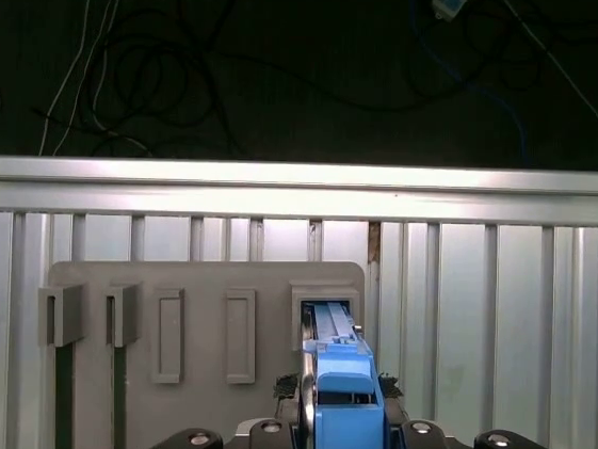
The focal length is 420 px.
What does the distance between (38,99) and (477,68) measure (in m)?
1.184

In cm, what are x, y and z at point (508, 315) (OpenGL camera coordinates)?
(14.4, -6.2, -28.4)

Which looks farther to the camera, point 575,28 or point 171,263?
point 575,28

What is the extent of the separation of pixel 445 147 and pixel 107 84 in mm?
923

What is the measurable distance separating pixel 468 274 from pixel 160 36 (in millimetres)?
1117

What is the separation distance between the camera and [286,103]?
3.685ft

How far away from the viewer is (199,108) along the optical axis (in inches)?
44.36

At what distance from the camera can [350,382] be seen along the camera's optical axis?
12.3cm

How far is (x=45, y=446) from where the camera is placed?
0.877 ft

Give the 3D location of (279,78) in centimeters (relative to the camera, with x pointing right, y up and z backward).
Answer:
(-5.1, 38.8, -112.4)

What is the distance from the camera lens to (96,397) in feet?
0.889

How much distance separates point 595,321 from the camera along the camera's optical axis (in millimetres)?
284

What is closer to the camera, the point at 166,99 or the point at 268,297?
the point at 268,297

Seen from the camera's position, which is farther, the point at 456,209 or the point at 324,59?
the point at 324,59

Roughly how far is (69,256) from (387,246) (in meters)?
0.213

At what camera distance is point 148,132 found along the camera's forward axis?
1129mm

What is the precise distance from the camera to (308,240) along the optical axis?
0.934 feet

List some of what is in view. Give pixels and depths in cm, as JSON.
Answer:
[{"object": "disk", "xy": [343, 417], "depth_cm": 12.1}, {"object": "grey holder plate", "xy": [205, 277], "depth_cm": 27.3}]
